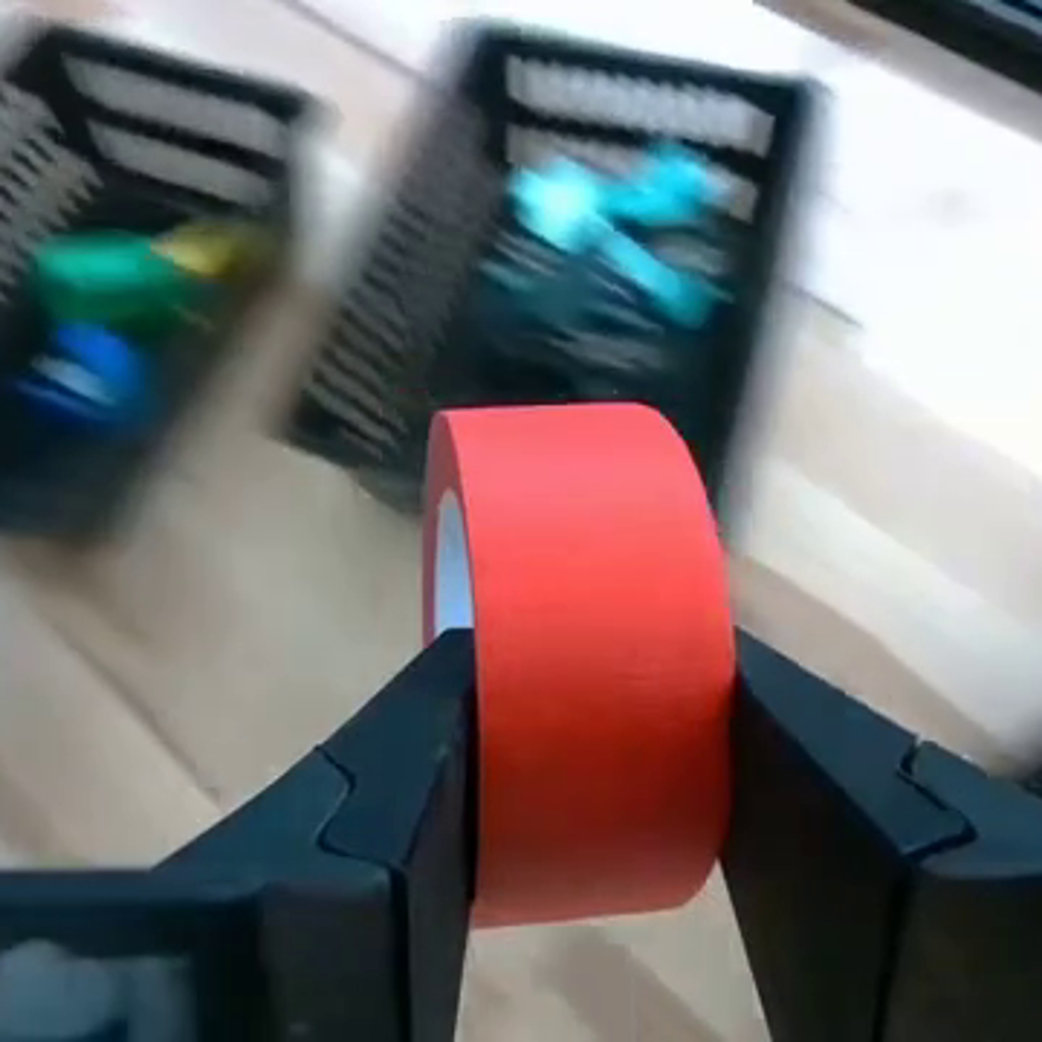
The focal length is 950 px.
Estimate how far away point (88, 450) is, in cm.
25.3
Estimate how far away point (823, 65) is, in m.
0.349
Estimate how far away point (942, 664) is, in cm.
24.9
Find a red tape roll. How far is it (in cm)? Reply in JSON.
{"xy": [574, 565], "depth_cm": 8.8}
